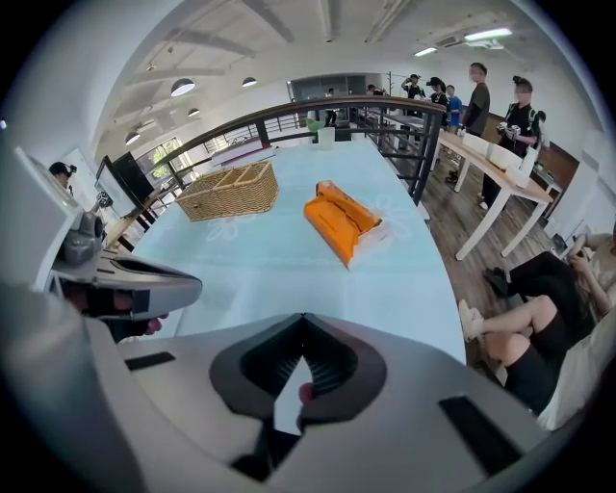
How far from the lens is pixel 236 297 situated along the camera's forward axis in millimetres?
219

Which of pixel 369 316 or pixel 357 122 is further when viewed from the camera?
pixel 357 122

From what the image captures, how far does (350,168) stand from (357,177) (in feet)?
0.26

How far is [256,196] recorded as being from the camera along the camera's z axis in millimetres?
322

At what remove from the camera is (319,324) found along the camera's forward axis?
0.09m

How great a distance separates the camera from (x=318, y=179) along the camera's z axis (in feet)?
1.38

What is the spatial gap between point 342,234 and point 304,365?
0.611 ft

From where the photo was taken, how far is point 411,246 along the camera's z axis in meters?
0.22

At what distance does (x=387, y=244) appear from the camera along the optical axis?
0.24 meters

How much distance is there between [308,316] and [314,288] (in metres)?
0.11

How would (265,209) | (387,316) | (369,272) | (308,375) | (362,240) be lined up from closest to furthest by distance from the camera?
1. (308,375)
2. (387,316)
3. (369,272)
4. (362,240)
5. (265,209)

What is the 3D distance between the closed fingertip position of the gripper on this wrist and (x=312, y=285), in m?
0.11

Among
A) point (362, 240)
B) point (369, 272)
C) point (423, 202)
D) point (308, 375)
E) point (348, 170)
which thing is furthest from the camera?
point (423, 202)

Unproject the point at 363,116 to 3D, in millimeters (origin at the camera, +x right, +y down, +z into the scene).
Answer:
(1480, -3377, 2987)

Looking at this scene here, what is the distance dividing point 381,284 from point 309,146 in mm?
754

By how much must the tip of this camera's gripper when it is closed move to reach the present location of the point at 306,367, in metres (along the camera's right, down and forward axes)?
(0.006, 0.097, 0.039)

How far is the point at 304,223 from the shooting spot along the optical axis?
0.30 m

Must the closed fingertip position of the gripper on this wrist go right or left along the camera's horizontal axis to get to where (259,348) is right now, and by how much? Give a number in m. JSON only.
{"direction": "left", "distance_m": 0.018}

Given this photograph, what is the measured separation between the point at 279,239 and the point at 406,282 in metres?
0.23

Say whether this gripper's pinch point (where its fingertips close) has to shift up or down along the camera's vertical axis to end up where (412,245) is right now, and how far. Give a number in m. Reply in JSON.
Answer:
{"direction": "up", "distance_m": 0.051}

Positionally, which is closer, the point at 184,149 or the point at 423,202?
the point at 184,149

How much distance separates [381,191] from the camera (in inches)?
13.25

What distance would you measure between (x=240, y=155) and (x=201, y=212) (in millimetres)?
431

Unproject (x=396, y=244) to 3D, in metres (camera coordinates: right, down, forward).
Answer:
(0.156, 0.000, 0.233)

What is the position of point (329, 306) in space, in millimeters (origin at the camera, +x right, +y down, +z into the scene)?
(30, 86, 189)

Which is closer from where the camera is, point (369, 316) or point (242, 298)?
point (369, 316)

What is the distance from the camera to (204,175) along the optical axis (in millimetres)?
412
